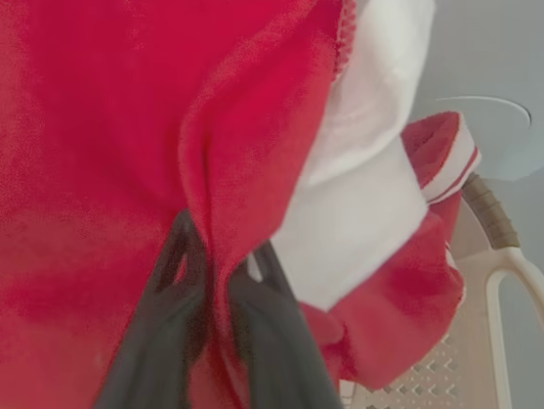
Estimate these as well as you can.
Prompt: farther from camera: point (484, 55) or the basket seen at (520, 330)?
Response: The basket seen at (520, 330) is deeper.

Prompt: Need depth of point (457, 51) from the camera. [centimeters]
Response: Point (457, 51) sits about 22.4 cm away.

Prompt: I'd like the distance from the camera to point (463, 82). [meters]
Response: Close to 0.252 m.

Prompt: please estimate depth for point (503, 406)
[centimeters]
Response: Somewhere near 21.4 cm.

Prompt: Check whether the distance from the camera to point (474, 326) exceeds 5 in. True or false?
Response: true

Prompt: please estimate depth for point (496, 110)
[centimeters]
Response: That's 28.5 cm.

